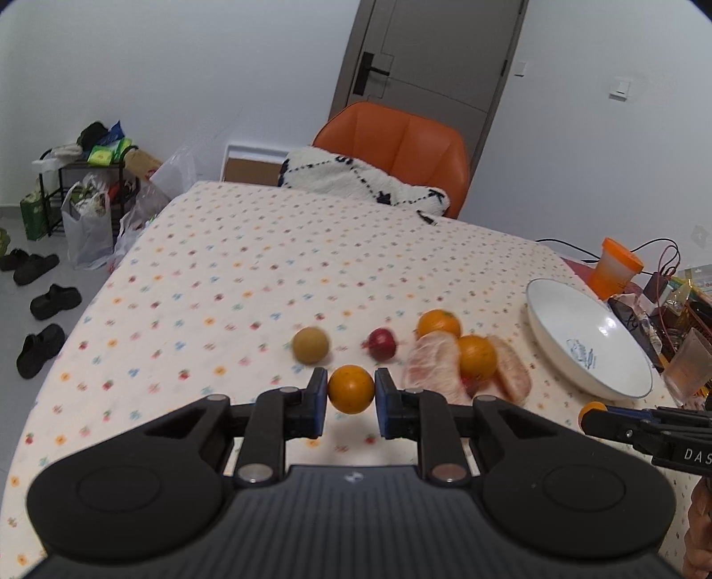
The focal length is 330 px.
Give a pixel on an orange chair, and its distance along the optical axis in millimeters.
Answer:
(401, 156), 956 millimeters

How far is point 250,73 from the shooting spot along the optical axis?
1.299 meters

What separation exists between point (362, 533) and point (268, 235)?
367 mm

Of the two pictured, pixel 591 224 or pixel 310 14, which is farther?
pixel 310 14

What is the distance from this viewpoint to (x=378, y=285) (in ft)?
1.140

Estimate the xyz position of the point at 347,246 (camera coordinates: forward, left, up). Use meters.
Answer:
(0.402, 0.008, 0.063)

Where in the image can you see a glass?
(688, 370)

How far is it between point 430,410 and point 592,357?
14.42 inches

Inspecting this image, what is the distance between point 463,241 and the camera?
0.522 metres

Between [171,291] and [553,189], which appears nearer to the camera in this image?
[171,291]

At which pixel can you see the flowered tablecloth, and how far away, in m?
(249, 267), 0.316 m

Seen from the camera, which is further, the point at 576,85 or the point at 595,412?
the point at 576,85

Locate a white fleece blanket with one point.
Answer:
(361,187)

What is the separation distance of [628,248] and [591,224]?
19.8 centimetres

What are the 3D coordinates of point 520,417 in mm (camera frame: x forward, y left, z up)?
(83, -49, -35)

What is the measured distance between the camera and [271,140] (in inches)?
60.39

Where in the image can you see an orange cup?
[616,272]

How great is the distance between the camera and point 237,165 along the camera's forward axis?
1.488 meters

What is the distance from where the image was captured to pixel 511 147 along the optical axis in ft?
4.703

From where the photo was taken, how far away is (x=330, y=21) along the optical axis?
1194mm

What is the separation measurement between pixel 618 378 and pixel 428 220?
1.282 feet

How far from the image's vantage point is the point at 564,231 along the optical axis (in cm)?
112.3
